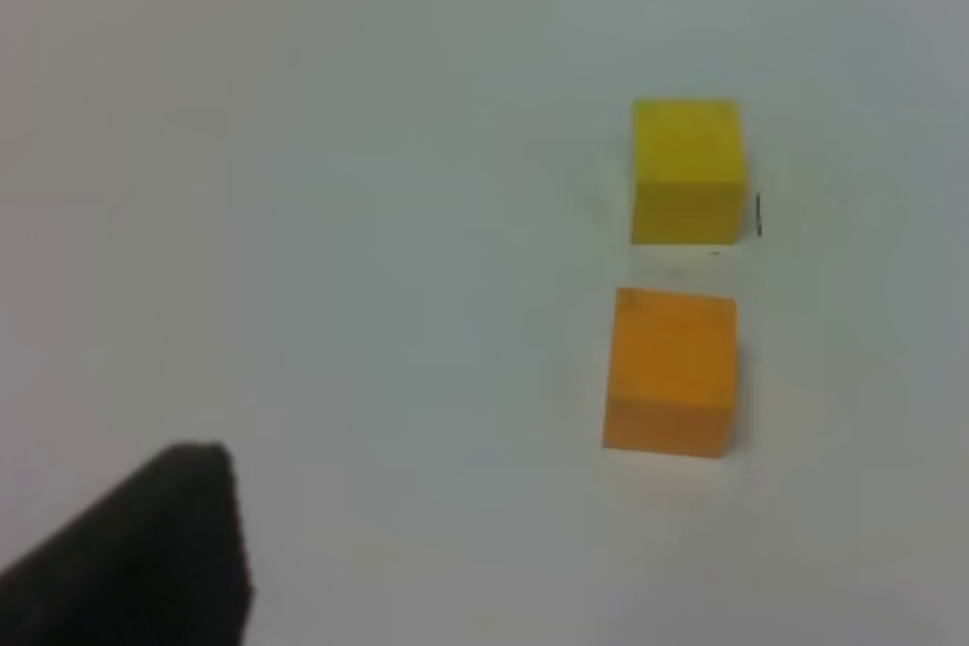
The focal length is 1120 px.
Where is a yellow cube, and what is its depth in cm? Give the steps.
Position in the image: (688, 170)
Opposite edges: (689, 99), (689, 243)
Size in the image = 243 − 99 = 144 px
Physical size ≈ 5.4 cm
Depth = focal length × physical size / size in the image = 1120 × 5.4 / 144 = 42.0 cm
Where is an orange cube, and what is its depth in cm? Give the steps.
Position in the image: (669, 372)
Opposite edges: (666, 452), (682, 294)
Size in the image = √((682 − 666)² + (452 − 294)²) = 159 px
Physical size ≈ 5.2 cm
Depth = focal length × physical size / size in the image = 1120 × 5.2 / 159 = 36.6 cm
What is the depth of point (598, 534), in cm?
35.6
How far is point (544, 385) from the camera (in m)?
0.389
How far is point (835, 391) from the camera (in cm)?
38.9
